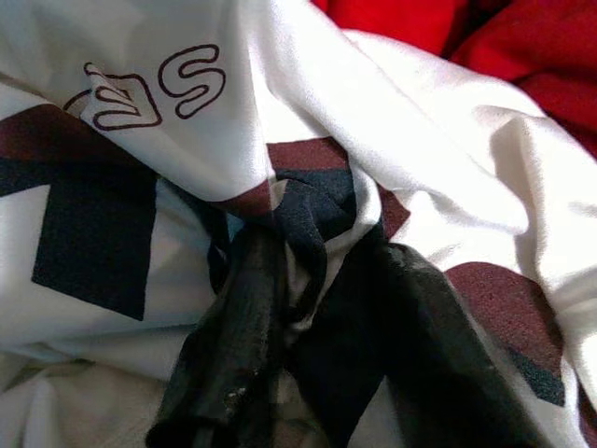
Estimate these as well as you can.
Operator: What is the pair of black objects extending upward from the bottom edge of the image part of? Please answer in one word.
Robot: Gripper
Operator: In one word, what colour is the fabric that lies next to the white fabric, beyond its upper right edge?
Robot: Red
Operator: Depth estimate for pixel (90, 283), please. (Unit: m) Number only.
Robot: 0.085
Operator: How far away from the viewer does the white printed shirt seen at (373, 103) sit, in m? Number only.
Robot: 0.087
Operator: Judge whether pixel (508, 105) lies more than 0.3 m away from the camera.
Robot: no
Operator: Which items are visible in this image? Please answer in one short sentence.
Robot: White fabric with dark blue and maroon patches and outlined lettering, red fabric, and two black gripper fingers are visible.
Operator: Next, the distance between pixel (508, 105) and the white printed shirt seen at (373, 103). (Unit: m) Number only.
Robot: 0.051
